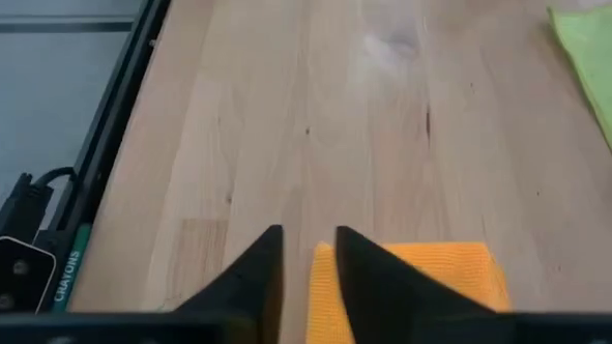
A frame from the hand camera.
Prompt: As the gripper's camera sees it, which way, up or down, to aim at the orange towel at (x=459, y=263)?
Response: down

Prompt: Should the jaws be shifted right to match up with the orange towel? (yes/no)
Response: Yes.

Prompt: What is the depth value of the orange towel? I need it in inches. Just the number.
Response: 6.7

